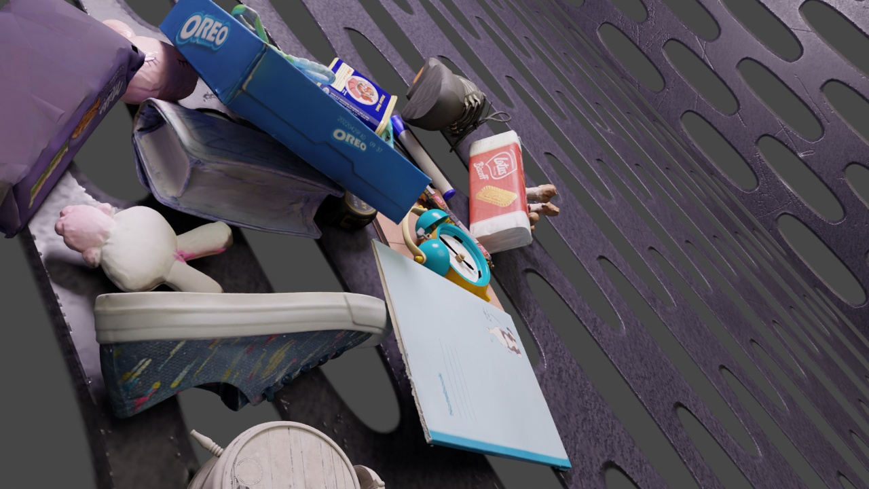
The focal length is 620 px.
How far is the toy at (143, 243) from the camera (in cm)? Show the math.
Edges: (55, 231), (232, 243)
True size ≈ 13.0 cm
Apparent size = √((232 - 55)² + (243 - 231)²) = 177 px
Depth = focal length · true size / apparent size = 620 · 13.0 / 177 = 45.5 cm
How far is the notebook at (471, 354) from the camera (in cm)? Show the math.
Edges: (372, 241), (568, 468)
True size ≈ 27.4 cm
Apparent size = √((568 - 372)² + (468 - 241)²) = 300 px
Depth = focal length · true size / apparent size = 620 · 27.4 / 300 = 56.6 cm
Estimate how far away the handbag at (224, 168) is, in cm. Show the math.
Edges: (133, 123), (342, 193)
True size ≈ 19.7 cm
Apparent size = √((342 - 133)² + (193 - 123)²) = 220 px
Depth = focal length · true size / apparent size = 620 · 19.7 / 220 = 55.5 cm
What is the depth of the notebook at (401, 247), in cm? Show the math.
Edges: (403, 217), (502, 309)
True size ≈ 15.7 cm
Apparent size = √((502 - 403)² + (309 - 217)²) = 135 px
Depth = focal length · true size / apparent size = 620 · 15.7 / 135 = 72.1 cm
